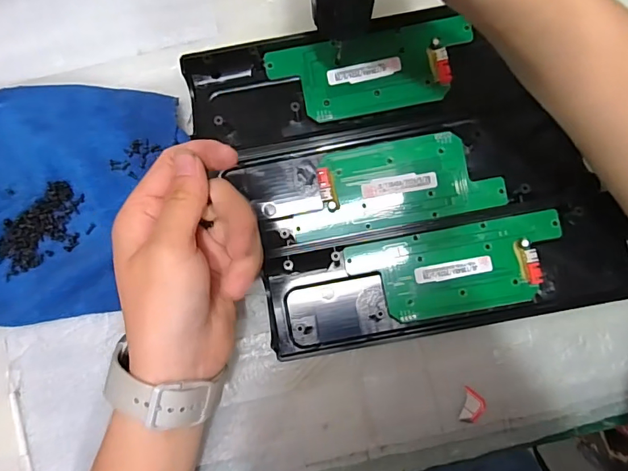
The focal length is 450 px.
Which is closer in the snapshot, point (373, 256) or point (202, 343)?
point (202, 343)

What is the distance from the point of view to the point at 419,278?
0.940ft

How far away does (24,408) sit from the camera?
30.2 centimetres

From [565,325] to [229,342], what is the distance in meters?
0.214

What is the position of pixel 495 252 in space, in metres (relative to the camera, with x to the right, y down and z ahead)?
(0.117, 0.012, 0.286)

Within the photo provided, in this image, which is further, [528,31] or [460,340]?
[460,340]

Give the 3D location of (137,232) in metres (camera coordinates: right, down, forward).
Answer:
(-0.087, -0.001, 0.225)

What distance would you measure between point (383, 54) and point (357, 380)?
219mm

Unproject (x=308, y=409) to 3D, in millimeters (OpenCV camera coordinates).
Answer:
(-3, 116, 292)

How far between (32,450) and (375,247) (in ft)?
0.871

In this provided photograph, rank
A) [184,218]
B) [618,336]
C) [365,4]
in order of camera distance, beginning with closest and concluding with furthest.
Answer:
1. [184,218]
2. [365,4]
3. [618,336]

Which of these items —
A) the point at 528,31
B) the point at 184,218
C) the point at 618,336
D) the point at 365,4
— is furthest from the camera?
the point at 618,336

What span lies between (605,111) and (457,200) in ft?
0.338

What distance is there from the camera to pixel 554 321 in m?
0.288

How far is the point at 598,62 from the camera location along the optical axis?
0.626ft

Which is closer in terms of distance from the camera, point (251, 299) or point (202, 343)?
point (202, 343)

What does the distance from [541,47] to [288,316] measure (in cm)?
20.1

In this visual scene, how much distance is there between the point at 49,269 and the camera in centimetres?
30.6

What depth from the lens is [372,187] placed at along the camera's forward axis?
0.974ft

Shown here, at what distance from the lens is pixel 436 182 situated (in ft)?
0.965

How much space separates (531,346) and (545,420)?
0.049 meters

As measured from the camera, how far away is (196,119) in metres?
0.311

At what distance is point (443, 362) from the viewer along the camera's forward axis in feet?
0.949
